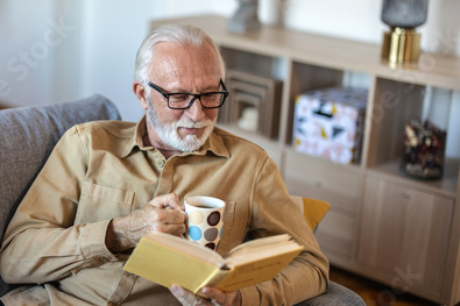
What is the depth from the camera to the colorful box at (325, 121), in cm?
270.7
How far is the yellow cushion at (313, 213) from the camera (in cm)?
181.2
